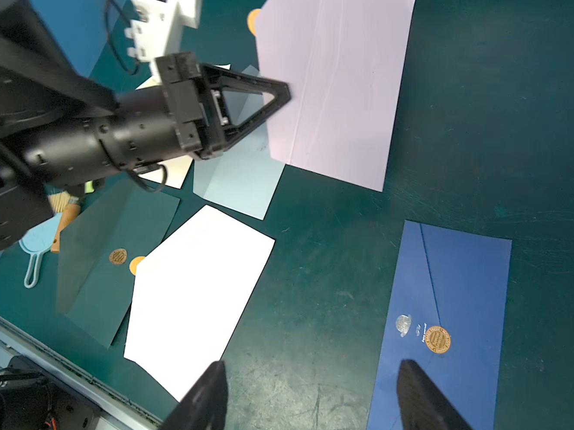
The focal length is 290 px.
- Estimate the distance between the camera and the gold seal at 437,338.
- 30.9cm.
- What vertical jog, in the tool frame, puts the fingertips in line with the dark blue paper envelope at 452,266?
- 10.5cm down.
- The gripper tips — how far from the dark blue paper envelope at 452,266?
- 28.1cm.
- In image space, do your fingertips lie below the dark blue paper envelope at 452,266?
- Yes.
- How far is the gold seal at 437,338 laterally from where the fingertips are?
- 13.7cm to the right.
